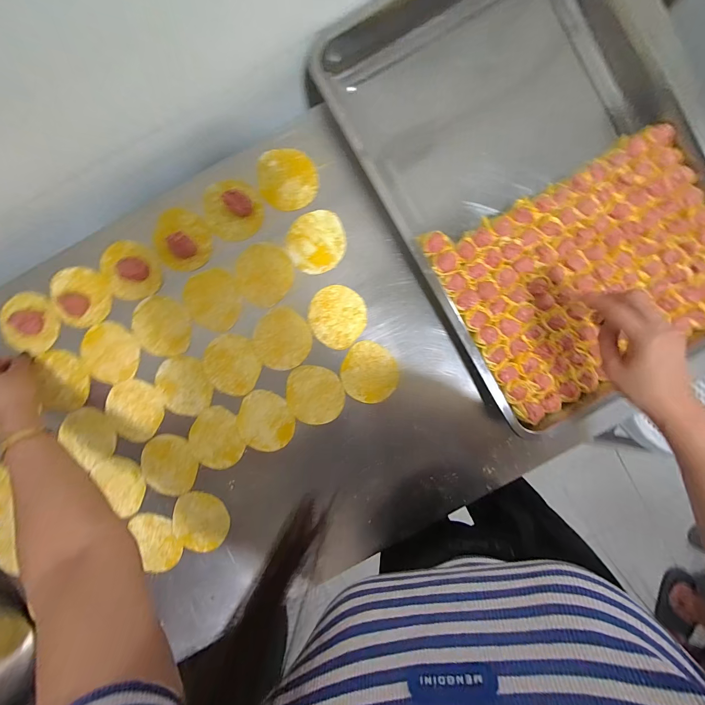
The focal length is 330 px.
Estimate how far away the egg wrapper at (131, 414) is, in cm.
48.4
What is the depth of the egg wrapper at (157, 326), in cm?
47.5
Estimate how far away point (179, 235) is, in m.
0.456
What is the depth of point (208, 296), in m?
0.470
